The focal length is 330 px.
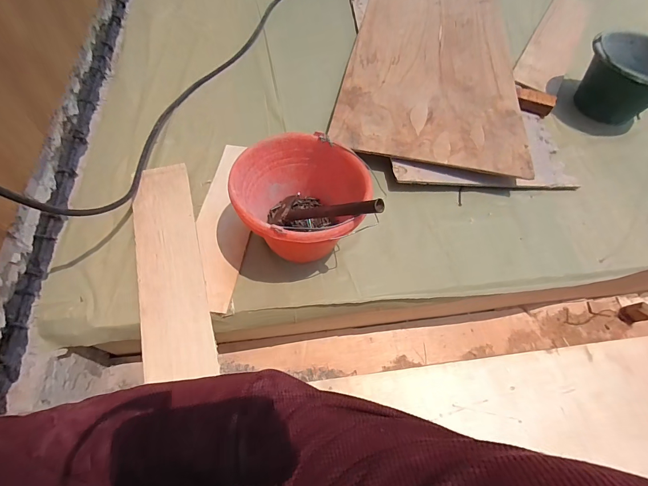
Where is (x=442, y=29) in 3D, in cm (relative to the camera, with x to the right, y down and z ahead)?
(40.5, -72.8, 113.0)

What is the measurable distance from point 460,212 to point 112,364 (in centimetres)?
91.6

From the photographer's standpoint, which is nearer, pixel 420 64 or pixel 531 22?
pixel 420 64

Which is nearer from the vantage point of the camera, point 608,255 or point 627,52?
point 608,255

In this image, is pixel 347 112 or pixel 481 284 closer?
pixel 481 284

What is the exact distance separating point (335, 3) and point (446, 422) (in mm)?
1391

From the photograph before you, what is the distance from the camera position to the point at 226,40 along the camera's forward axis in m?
1.09

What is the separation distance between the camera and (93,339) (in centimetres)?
62.7

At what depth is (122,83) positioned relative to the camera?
958 millimetres

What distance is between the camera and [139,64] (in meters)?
1.00

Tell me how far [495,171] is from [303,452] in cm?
77.6

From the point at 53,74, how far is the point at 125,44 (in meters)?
0.48

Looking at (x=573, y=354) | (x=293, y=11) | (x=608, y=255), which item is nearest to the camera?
(x=573, y=354)

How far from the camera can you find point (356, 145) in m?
0.80

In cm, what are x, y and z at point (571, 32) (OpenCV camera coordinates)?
(91.2, -77.5, 121.6)

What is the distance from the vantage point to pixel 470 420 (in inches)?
22.37

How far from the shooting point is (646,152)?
94.9cm

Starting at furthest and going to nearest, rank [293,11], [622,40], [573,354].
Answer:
[293,11], [622,40], [573,354]

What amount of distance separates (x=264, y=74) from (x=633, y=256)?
3.509ft

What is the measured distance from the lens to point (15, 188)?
527 millimetres

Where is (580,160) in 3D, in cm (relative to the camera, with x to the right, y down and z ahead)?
(69.0, -22.3, 88.7)

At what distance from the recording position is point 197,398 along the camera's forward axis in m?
0.23

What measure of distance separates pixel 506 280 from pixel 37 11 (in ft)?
3.58
